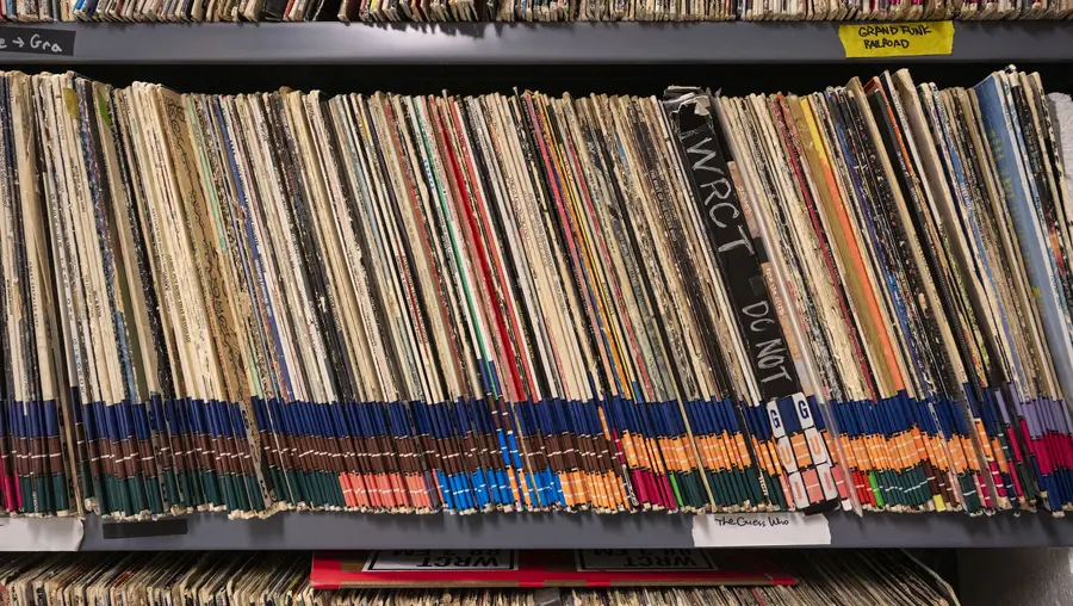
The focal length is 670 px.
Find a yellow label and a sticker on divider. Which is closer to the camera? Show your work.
Yellow label: at (897, 38), depth ≈ 46.8 cm
Sticker on divider: at (442, 560), depth ≈ 54.1 cm
Compare the depths: 46.8 < 54.1
Answer: yellow label
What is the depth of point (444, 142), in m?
0.466
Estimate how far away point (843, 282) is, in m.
0.459
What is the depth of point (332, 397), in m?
0.468
